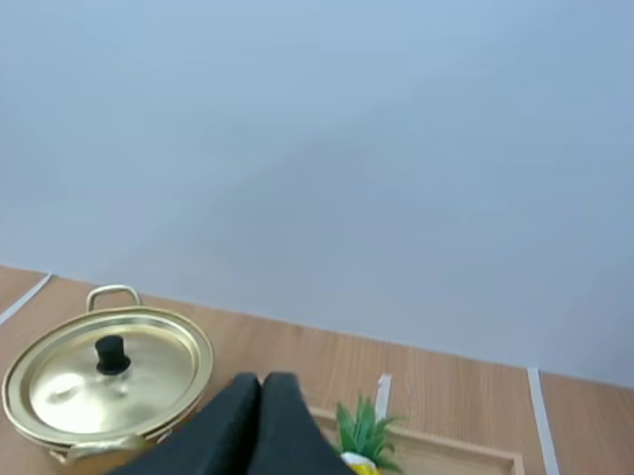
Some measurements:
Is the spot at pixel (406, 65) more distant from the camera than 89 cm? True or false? False
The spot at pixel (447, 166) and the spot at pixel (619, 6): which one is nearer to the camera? The spot at pixel (619, 6)
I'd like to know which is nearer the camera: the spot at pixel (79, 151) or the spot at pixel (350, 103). The spot at pixel (350, 103)
